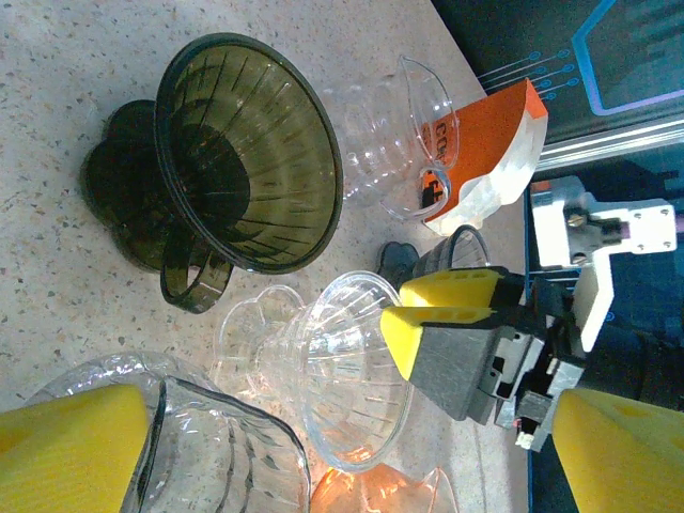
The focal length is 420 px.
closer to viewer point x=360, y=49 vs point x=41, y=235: Point x=41, y=235
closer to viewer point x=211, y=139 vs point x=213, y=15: Point x=211, y=139
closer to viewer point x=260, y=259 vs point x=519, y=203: Point x=260, y=259
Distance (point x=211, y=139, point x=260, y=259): 0.08 m
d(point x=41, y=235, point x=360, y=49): 0.34 m
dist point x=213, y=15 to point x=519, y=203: 0.71 m
